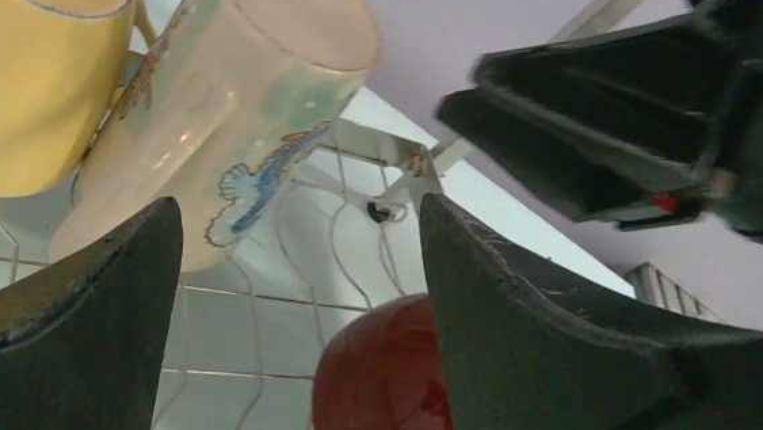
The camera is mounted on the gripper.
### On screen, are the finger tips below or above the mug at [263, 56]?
below

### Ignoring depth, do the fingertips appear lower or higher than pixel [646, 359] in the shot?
higher

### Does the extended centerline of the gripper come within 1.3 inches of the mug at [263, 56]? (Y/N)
Y

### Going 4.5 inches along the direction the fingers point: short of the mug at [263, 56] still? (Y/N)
N

